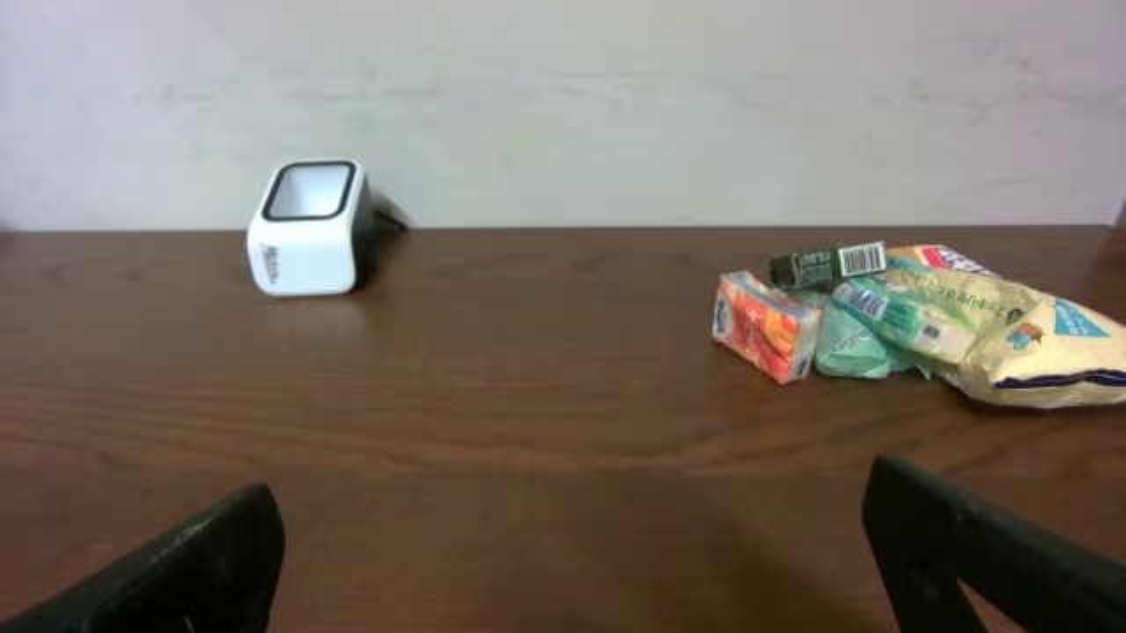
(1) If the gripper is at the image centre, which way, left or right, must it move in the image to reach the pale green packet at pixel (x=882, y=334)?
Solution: Right.
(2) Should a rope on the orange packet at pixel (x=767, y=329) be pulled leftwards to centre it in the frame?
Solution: Yes.
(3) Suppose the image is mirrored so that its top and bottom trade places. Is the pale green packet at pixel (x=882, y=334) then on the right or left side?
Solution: Right.
